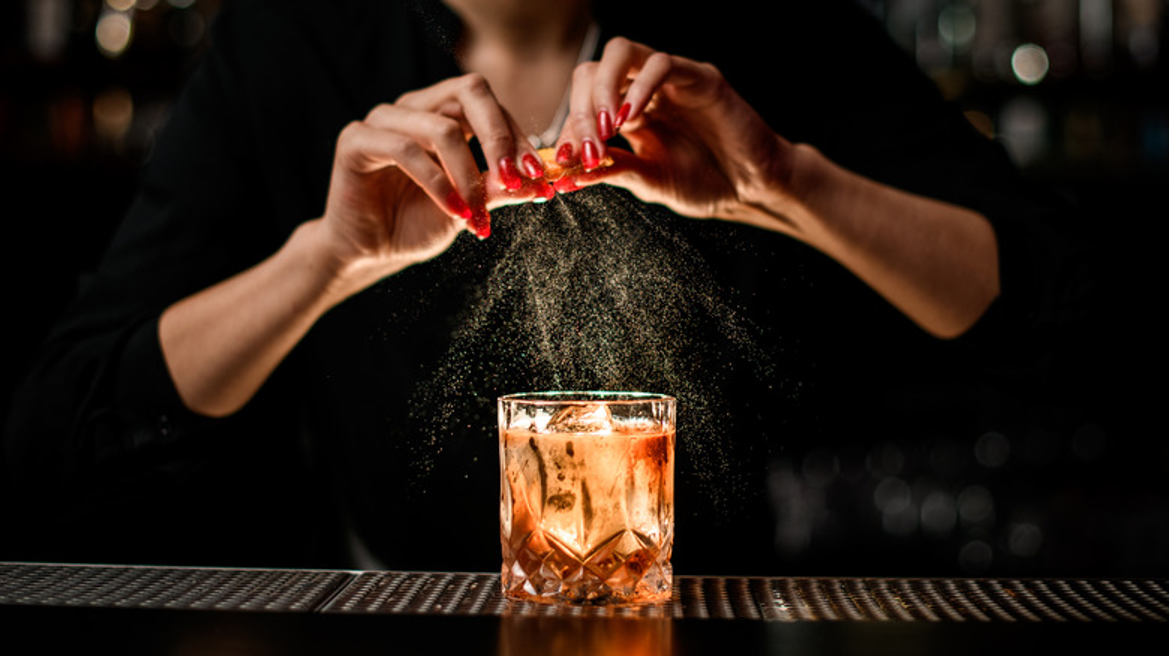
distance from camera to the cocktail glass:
73.2 centimeters.
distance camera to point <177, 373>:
102.9 centimeters.
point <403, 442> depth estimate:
109.4 centimeters.
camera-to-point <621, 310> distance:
103.3 centimeters.
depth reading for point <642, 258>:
106.7 centimeters.
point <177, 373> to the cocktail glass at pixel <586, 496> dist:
39.8 centimeters.
